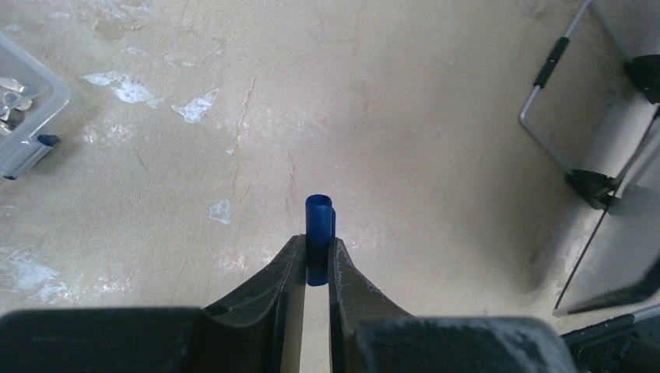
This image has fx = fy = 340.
Seen from the camera, the point at (176, 19) lies at a depth of 20.5 cm.
The point at (229, 129) has a depth from the camera of 22.5 cm.
Relative to the camera, the point at (611, 150) sits at a depth of 38.9 cm.
Looking through the camera, the point at (52, 67) is about 18.5 cm away.
Comparing the point at (188, 177) with the point at (388, 167), the nearer to the camera is the point at (188, 177).
The 3D distance between the point at (188, 177) and the point at (176, 19) comes to 9.8 cm.
